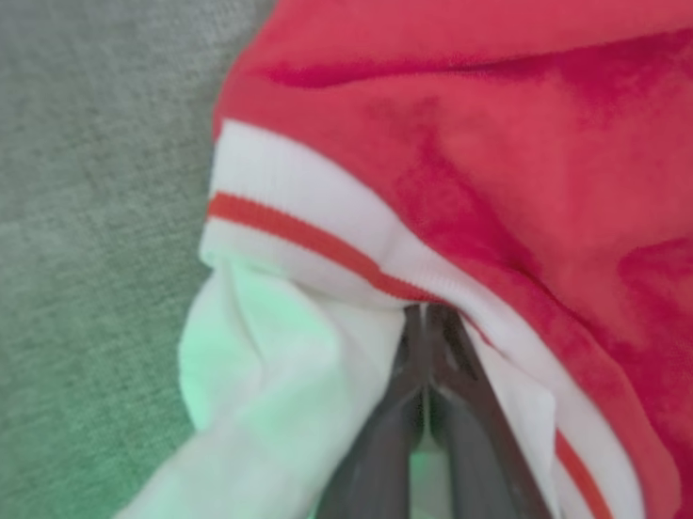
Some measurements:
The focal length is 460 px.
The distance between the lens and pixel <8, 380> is 4 inches.
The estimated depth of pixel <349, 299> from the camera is 4 inches.
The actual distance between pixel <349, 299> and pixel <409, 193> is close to 1 inch.
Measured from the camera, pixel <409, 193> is 4 inches away.
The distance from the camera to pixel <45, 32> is 4 inches.
